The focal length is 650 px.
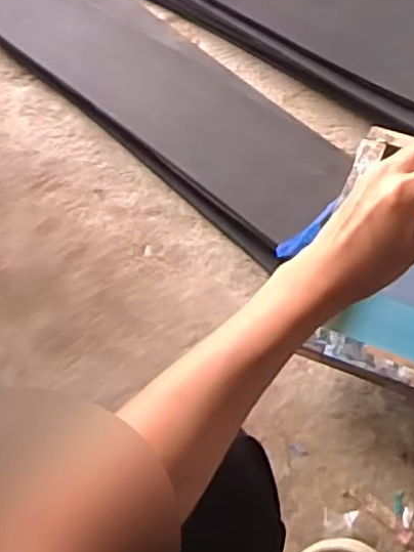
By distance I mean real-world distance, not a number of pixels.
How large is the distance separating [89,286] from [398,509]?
1.590 feet

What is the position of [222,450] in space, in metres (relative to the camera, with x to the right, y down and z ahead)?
(0.011, 0.091, 0.379)

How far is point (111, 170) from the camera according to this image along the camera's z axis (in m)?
1.022

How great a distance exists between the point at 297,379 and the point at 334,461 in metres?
0.103

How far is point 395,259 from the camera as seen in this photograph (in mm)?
361

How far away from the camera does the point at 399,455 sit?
79.0 centimetres

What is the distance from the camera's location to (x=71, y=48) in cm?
109.9

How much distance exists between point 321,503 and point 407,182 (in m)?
0.515

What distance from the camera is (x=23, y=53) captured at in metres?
1.133

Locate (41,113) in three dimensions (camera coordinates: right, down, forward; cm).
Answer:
(-26.7, -27.0, 108.6)

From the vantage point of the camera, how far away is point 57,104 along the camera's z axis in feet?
3.577

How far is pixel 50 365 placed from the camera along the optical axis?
89.7 cm

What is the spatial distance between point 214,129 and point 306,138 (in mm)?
140

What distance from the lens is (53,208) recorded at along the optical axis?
39.71 inches

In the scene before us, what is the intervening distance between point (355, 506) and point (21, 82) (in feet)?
2.725

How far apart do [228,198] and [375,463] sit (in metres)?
0.414

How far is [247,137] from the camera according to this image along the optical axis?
3.174 feet

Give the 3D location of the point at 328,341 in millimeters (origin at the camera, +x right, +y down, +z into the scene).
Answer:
(140, 72, 753)
